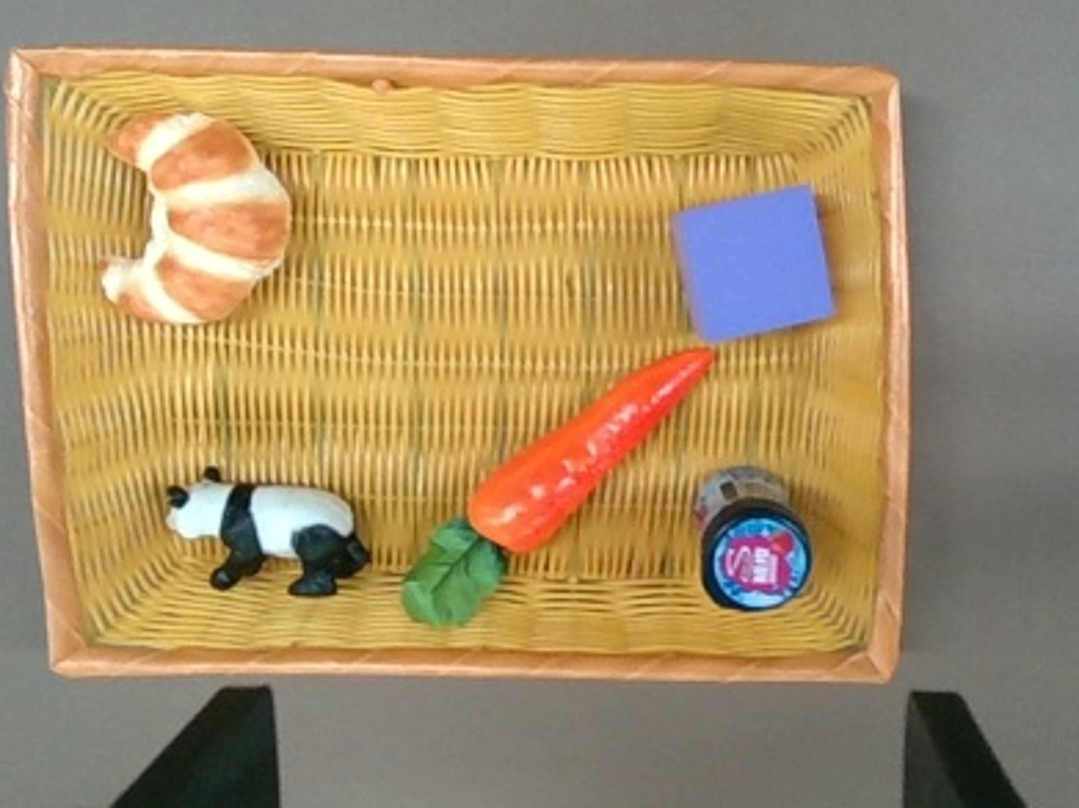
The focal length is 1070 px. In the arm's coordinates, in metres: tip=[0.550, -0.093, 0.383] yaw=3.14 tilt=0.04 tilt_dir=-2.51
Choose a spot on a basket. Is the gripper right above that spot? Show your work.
Basket: at (478, 271)
Where the gripper would land: (611, 435)
Gap right in the picture ≈ -0.064 m
Gap up in the picture ≈ 0.081 m
Picture right, in the arm's axes = (cos(yaw), sin(yaw)) = (cos(3.14), sin(3.14)) = (-1.000, 0.002)
Picture up, in the arm's axes = (-sin(yaw), cos(yaw)) = (-0.002, -1.000)
Move = gap right × picture right + gap up × picture up = -0.064 × (-1.000, 0.002) + 0.081 × (-0.002, -1.000) = (0.064, -0.081) m
New position = tip + move = (0.550, -0.093) + (0.064, -0.081) = (0.614, -0.174) m
Distance to move = √(0.064² + (-0.081)²) = 0.103 m
Lined up (within 0.02 m)? 0.103 ≥ 0.02, so no
